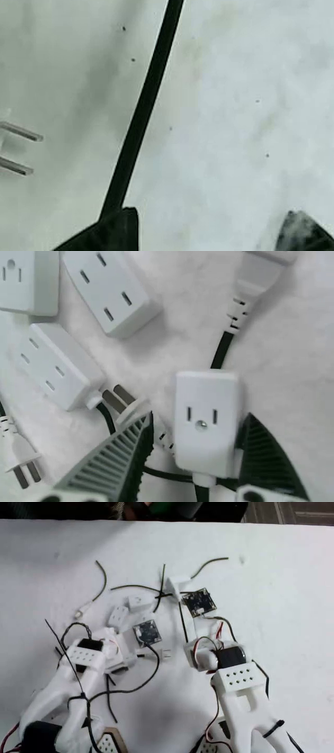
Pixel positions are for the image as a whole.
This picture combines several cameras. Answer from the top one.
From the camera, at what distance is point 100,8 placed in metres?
0.191

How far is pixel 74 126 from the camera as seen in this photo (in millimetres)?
188

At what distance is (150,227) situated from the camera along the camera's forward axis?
0.187m

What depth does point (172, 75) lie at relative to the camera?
0.626 ft

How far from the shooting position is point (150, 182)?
18.8 centimetres

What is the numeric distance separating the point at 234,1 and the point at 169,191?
0.074 m

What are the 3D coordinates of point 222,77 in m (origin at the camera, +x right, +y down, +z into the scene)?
(0.020, -0.018, 0.192)

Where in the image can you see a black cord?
(156, 71)

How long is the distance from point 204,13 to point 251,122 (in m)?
0.045

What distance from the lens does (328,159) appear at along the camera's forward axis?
0.630 feet

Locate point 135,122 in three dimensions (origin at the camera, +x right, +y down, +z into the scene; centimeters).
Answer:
(-1.1, -0.1, 17.9)

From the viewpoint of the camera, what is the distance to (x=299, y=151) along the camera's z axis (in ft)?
0.628

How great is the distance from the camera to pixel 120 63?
190mm

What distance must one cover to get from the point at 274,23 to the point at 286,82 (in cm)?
2.3

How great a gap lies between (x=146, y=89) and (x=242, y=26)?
1.73 inches
